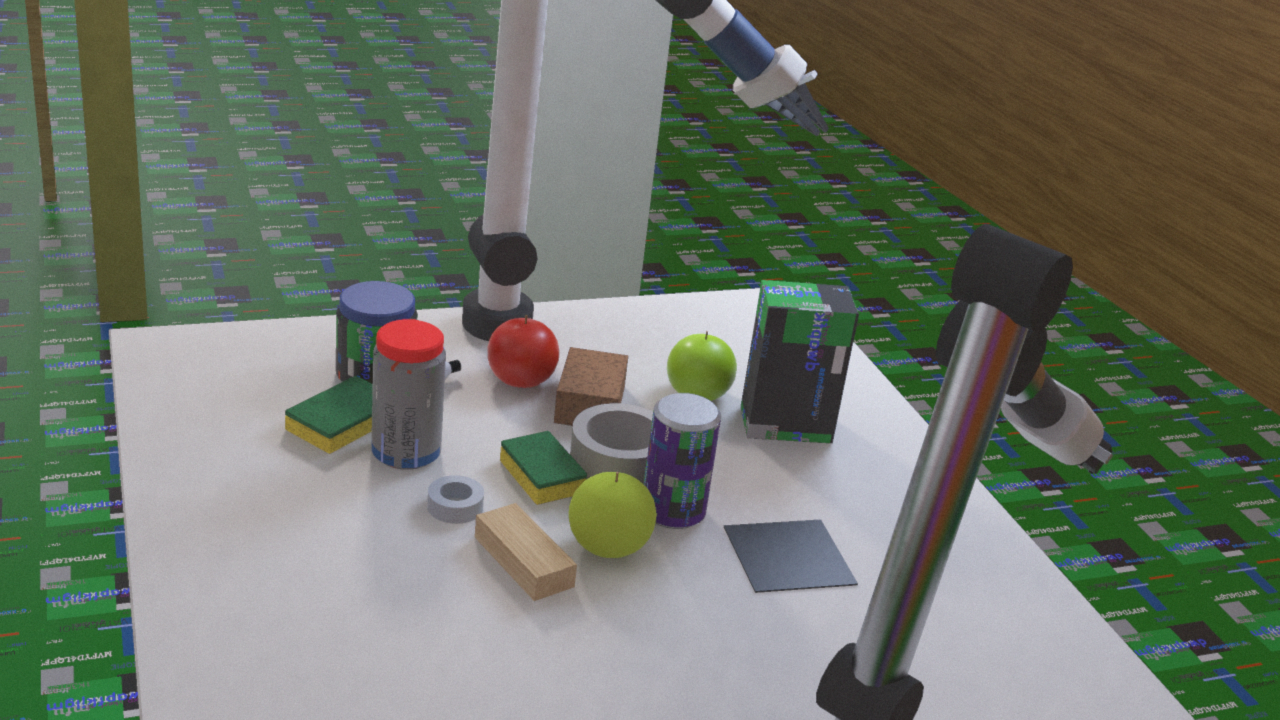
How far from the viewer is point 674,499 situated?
4.758 ft

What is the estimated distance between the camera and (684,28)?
5.976m

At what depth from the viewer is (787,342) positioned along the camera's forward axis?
61.99 inches

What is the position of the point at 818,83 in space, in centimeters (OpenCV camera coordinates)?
(64.1, -99.3, 534.9)

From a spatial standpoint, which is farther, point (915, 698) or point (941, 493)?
point (915, 698)

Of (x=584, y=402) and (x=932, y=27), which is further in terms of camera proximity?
(x=932, y=27)

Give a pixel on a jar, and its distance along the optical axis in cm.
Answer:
[408,394], 146.0 cm

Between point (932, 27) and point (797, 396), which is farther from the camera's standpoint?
point (932, 27)

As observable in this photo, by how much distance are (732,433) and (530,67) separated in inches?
17.92

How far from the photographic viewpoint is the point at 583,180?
3.286 m

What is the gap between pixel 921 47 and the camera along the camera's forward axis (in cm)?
479.0

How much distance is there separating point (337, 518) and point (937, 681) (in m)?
0.579

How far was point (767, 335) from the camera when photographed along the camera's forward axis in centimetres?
156.9

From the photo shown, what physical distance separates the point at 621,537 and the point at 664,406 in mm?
139

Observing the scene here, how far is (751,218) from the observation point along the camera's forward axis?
4.406 metres

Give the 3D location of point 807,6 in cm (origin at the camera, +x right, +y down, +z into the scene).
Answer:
(60.1, -126.9, 534.8)

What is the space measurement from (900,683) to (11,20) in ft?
16.208

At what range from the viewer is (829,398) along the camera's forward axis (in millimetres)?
1612
